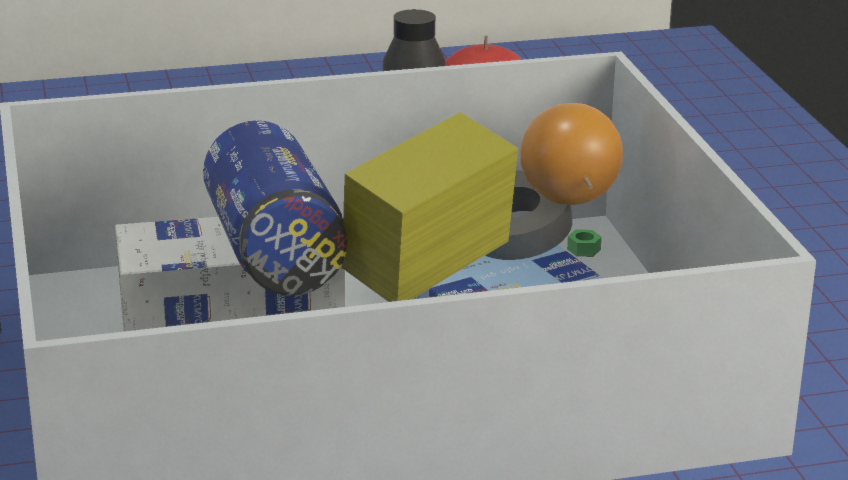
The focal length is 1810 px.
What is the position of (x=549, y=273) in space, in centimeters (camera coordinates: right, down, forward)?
(7.6, 2.0, 109.6)

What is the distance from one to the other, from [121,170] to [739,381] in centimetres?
41.7

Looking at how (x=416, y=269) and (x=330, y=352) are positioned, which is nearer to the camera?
(x=330, y=352)

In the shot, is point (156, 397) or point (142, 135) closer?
point (156, 397)

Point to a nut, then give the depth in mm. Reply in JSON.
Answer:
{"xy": [584, 243], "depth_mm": 1176}

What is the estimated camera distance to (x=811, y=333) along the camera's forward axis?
1.102 m

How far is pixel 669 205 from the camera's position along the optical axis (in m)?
1.113

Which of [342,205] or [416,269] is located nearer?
[416,269]

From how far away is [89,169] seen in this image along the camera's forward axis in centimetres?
112.8

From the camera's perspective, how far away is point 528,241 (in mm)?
1099

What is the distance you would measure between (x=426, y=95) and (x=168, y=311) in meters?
0.240

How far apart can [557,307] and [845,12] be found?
302.3 centimetres

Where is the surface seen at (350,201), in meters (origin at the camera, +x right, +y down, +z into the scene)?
(-0.038, -0.020, 0.945)

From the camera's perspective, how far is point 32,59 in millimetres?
1570

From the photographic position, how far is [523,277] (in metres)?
1.091

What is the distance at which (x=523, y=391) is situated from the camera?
3.025 feet

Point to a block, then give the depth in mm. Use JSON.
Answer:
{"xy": [428, 207], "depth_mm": 930}

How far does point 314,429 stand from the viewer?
902 mm

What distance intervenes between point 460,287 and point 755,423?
204 millimetres
